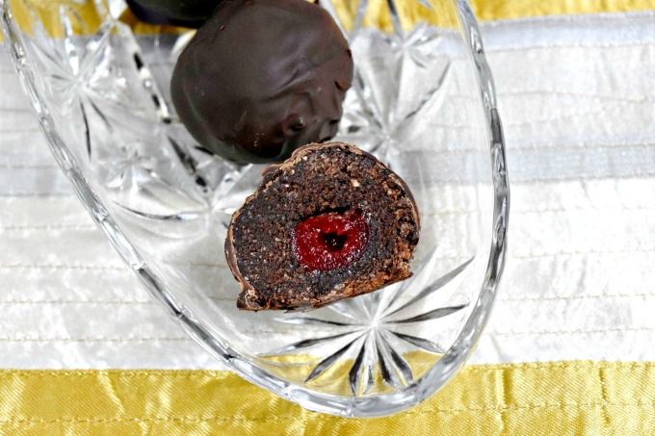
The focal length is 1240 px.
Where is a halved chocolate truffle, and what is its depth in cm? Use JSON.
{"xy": [322, 231], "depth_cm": 25.6}
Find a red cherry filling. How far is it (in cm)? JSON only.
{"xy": [330, 240], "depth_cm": 25.7}
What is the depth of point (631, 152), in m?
0.299
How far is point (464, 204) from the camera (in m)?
0.289
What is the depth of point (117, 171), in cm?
29.3
